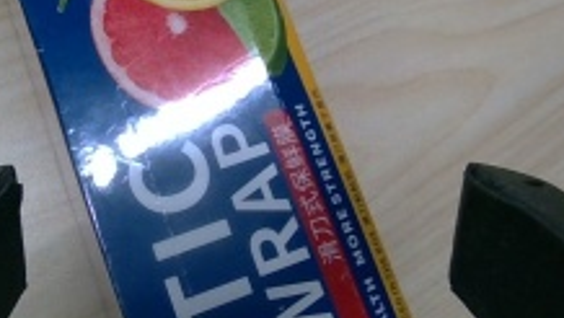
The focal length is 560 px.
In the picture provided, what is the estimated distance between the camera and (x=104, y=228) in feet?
0.296

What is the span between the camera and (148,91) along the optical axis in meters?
0.097

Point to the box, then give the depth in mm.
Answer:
(218, 171), 98 mm

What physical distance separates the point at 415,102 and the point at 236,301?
11.0 centimetres

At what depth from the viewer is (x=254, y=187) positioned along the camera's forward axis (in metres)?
0.099

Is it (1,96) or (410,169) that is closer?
(1,96)

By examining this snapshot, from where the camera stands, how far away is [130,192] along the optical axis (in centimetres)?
9.2

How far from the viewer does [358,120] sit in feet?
0.575

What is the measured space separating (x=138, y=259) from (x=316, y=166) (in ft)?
0.117

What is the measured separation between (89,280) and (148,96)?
0.207 ft

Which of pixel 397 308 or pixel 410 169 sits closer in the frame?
pixel 397 308

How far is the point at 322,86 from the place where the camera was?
173 millimetres

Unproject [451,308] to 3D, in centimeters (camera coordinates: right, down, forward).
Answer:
(4.8, 4.3, 17.3)

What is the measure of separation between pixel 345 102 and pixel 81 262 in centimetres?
9.0

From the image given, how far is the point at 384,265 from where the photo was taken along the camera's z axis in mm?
107

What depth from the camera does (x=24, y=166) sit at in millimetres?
136

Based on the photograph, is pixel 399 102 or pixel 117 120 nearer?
pixel 117 120

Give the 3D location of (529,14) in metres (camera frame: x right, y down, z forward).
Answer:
(0.083, -0.050, 0.209)
